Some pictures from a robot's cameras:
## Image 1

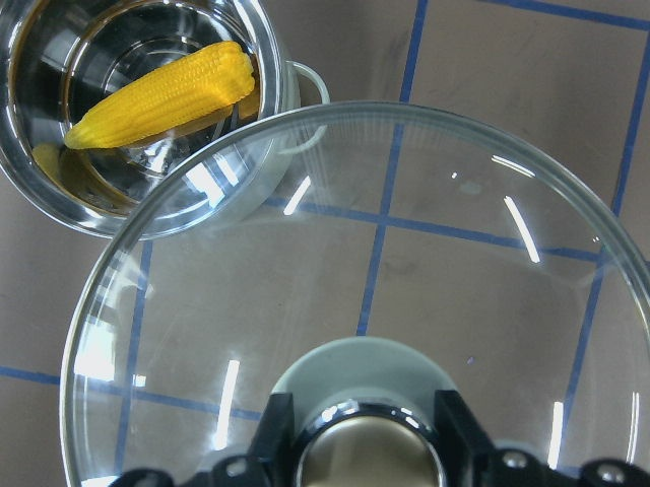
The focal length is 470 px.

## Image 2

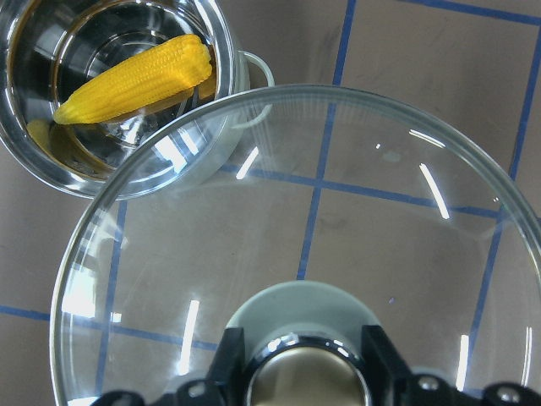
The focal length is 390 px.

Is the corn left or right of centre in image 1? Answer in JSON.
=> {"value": "left"}
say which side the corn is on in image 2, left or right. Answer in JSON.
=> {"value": "left"}
